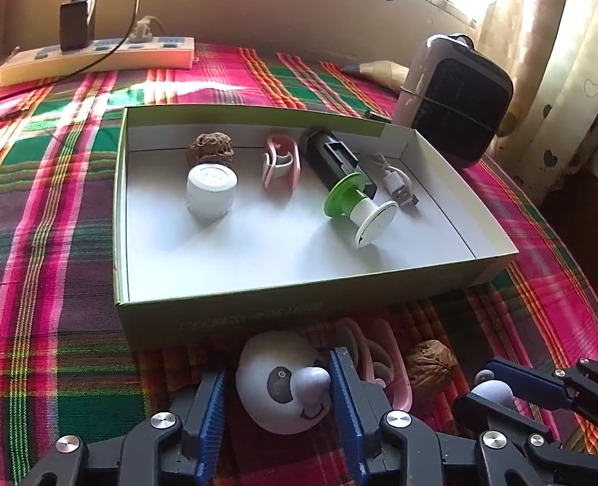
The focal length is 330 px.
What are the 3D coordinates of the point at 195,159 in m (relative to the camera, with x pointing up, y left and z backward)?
(0.049, 0.059, -0.178)

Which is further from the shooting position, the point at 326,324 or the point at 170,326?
the point at 326,324

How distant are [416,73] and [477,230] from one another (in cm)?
17.0

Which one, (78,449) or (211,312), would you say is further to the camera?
(211,312)

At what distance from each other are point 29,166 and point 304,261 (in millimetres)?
197

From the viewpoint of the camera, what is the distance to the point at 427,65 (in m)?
0.268

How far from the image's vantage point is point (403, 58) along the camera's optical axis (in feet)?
1.916

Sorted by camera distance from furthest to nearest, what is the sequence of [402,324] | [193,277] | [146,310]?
[402,324]
[193,277]
[146,310]

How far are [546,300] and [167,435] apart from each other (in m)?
0.313

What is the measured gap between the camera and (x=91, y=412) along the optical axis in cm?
9.3

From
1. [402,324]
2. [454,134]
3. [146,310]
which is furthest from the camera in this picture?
[454,134]

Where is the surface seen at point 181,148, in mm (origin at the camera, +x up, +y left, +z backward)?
(67, 80, -210)

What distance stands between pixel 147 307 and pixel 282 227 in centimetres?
10.5

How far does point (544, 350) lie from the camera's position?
191mm

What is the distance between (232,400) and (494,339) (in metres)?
0.169

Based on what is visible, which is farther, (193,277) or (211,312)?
(193,277)

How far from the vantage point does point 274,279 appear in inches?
6.28

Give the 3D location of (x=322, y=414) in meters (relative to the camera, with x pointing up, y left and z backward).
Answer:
(-0.061, -0.009, -0.106)

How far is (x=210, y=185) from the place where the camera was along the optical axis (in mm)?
164

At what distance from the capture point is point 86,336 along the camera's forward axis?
0.365 feet

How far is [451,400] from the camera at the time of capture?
142mm

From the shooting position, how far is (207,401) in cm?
8.3

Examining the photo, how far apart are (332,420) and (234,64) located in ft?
1.364
